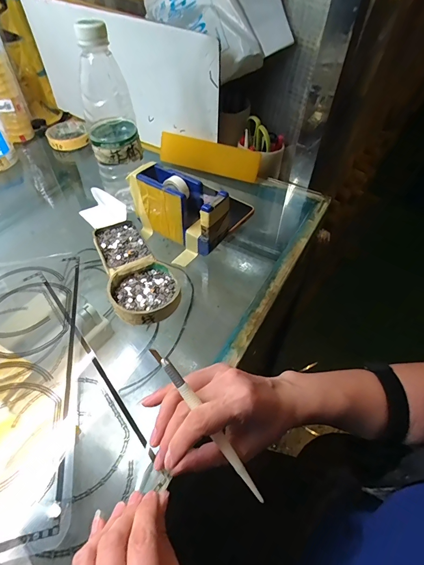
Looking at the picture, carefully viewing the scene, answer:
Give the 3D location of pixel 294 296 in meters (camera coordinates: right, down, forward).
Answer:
(0.291, 0.049, 1.129)

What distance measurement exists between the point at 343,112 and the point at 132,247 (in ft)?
1.260

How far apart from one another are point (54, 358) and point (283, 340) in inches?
38.76

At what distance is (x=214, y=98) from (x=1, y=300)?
41.8 cm

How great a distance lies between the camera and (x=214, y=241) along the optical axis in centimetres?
42.9

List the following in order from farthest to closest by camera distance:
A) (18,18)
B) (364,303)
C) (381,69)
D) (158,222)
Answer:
(364,303) → (381,69) → (18,18) → (158,222)

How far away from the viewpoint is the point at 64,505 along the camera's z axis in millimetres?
238

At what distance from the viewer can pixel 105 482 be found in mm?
262

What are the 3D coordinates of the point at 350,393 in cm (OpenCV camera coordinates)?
(13.1, 10.5, 30.3)

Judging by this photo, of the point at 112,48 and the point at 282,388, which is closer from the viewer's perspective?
the point at 282,388

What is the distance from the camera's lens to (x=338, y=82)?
16.71 inches

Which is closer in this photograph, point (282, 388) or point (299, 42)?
point (282, 388)

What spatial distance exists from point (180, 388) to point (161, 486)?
0.262 feet

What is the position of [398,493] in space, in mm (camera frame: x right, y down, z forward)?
(135, 153, 232)

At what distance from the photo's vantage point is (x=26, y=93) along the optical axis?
2.270ft

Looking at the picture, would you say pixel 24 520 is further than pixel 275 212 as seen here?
No

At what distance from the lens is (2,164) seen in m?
0.574

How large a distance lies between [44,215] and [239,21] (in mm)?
575

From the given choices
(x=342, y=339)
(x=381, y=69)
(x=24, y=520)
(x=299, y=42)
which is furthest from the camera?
(x=342, y=339)

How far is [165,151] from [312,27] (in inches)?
11.58

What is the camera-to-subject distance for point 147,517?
0.214 metres

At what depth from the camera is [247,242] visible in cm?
70.2

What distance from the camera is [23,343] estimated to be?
33.3 centimetres
